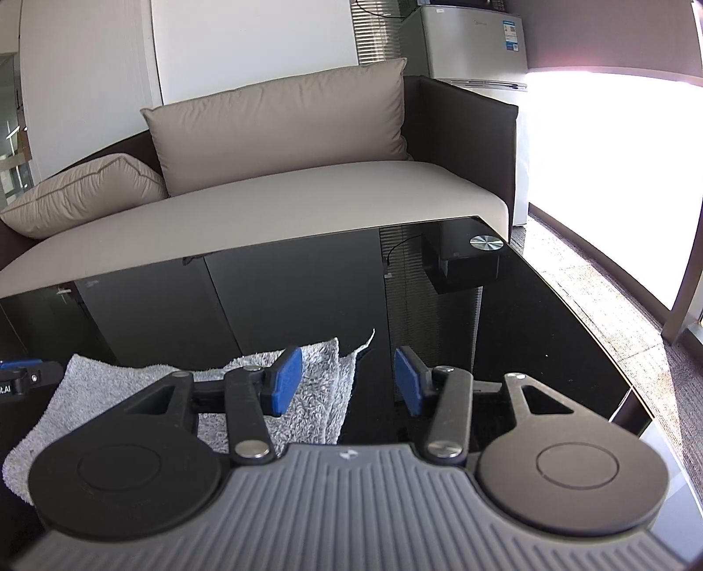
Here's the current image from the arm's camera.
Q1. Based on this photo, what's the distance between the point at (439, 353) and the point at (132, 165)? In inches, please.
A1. 47.8 in

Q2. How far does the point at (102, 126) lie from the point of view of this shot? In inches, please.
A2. The camera is 47.1 in from the point at (102, 126).

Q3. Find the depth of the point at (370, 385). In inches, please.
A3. It's roughly 7.8 in from the lens.

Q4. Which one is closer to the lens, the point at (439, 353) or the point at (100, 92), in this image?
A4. It's the point at (439, 353).

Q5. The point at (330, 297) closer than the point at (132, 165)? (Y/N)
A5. Y.

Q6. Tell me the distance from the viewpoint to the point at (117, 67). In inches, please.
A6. It's roughly 41.8 in from the lens.

